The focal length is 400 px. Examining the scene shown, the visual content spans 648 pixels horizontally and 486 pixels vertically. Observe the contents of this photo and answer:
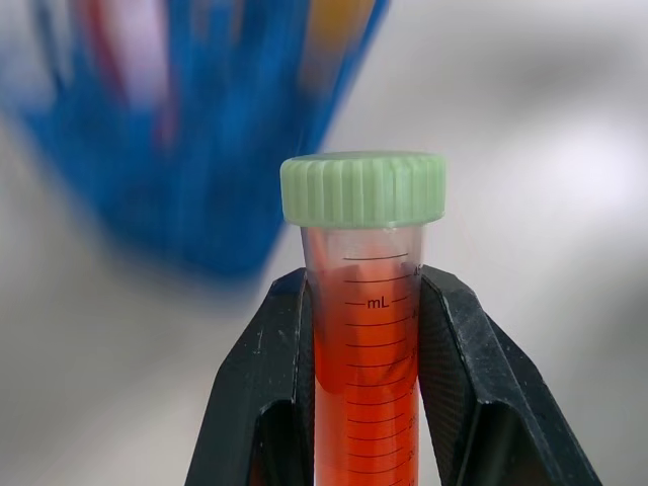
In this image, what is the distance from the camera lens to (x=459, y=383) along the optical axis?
2.47 inches

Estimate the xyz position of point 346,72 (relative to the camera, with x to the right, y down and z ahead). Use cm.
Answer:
(1.2, -8.9, 20.8)

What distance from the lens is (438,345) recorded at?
0.074 meters

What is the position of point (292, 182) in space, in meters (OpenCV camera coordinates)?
(-0.006, -0.012, 0.079)

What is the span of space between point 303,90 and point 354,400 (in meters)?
0.155

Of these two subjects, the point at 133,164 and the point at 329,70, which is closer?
the point at 133,164

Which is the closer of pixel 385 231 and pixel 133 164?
pixel 385 231

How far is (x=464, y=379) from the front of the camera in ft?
0.201

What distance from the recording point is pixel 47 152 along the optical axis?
0.161m

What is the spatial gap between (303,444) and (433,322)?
0.112 ft

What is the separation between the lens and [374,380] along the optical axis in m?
0.086

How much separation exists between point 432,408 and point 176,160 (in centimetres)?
14.3

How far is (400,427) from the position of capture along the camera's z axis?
3.61 inches

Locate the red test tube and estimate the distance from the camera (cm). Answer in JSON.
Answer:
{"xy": [367, 354], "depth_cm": 8.4}

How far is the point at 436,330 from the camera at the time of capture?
7.6 centimetres

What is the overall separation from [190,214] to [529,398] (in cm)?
14.9

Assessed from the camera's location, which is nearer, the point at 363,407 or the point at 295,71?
the point at 363,407

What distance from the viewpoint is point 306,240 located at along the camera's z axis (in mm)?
85
